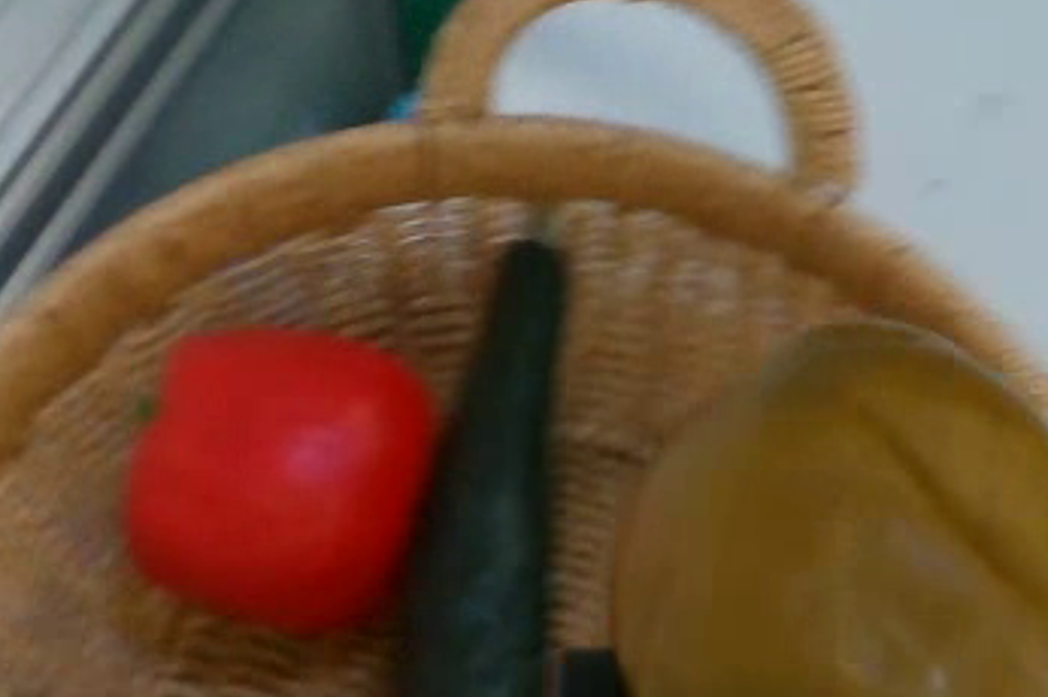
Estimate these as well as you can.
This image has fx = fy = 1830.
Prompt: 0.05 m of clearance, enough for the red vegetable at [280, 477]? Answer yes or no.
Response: no

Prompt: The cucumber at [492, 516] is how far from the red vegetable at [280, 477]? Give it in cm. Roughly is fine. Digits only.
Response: 5

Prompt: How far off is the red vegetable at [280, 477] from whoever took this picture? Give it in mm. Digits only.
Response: 397

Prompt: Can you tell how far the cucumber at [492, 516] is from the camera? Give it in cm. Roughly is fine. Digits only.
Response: 40

